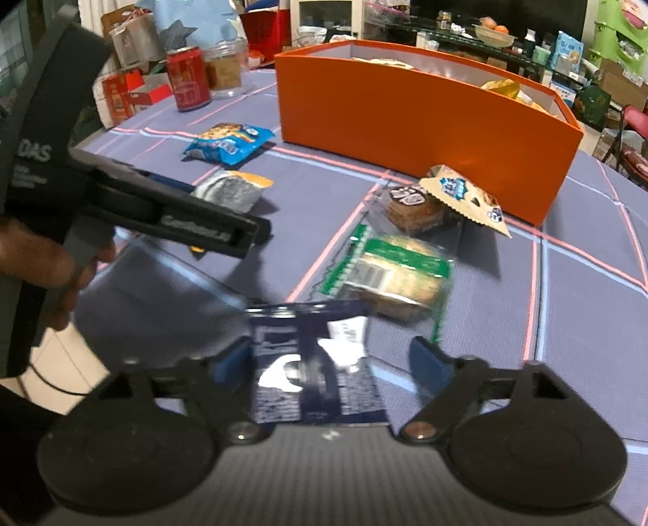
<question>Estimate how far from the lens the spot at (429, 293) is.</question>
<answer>15.9cm</answer>
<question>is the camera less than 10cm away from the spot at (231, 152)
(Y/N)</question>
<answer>N</answer>
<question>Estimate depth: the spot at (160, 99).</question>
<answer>118.0cm</answer>
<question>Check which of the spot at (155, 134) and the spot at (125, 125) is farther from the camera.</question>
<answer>the spot at (125, 125)</answer>
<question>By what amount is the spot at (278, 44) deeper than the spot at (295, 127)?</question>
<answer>117.3cm</answer>
